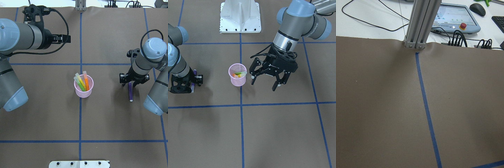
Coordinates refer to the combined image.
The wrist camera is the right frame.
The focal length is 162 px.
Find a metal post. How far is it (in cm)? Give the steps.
Position in the image: (418, 24)
Edges: (409, 19), (432, 25)
Span in pixels = sqrt((432 - 409)^2 + (25 - 19)^2) = 24 px
Real span ≈ 6.5 cm
Distance from the camera = focal length * real span / span in pixels = 162 * 6.5 / 24 = 43.9 cm
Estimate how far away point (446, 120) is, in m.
0.427
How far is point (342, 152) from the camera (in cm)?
31.9
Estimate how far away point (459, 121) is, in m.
0.436
